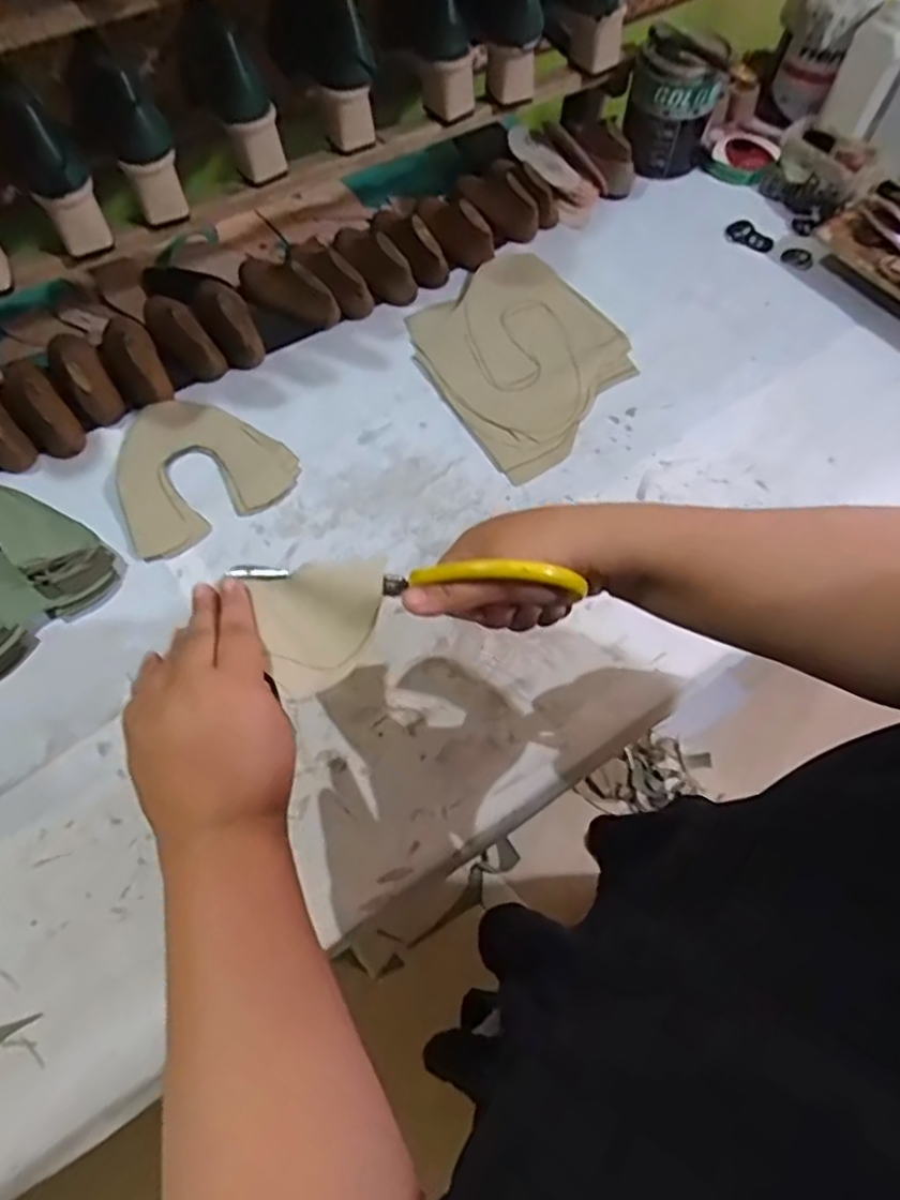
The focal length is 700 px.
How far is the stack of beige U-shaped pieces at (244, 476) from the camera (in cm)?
71.3
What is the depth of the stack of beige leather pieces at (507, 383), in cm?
78.5
